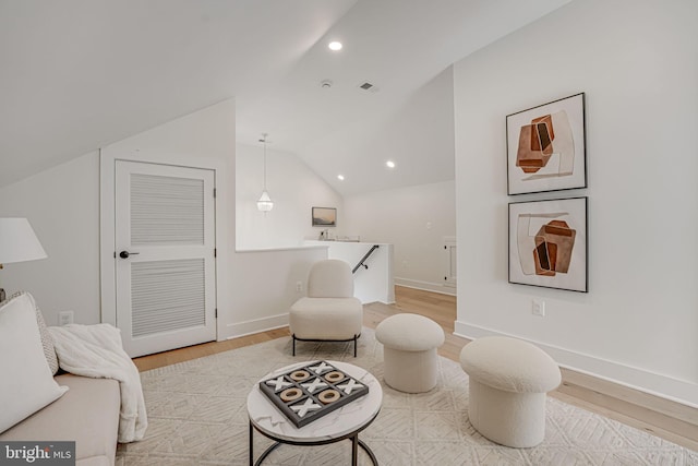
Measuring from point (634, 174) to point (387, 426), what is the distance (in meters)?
2.37

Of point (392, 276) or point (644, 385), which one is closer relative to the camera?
point (644, 385)

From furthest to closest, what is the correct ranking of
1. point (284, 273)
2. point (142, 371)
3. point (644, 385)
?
point (284, 273)
point (142, 371)
point (644, 385)

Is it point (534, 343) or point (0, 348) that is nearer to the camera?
point (0, 348)

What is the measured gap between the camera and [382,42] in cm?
283

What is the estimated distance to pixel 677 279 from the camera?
2.05m

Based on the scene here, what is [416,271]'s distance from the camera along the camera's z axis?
628 cm

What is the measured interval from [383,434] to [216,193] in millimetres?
2712

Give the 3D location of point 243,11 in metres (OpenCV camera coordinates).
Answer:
(-0.62, -1.31, 1.87)

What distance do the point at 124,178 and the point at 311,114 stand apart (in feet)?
8.69

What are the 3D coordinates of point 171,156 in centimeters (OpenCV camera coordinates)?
(-171, -74, 305)

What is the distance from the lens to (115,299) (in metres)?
2.81

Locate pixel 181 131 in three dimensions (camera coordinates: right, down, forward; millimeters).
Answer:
(-1642, -995, 3102)

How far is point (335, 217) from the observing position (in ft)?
25.5

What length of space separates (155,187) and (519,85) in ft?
11.4

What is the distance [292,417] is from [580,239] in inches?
94.9

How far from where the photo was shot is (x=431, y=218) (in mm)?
5965

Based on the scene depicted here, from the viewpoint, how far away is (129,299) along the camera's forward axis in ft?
9.46

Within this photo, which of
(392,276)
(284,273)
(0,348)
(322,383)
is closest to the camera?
(0,348)

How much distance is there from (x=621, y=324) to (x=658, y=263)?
1.64ft

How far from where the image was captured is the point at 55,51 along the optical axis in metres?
1.17

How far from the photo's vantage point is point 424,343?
2.17 metres

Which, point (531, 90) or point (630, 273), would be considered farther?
point (531, 90)
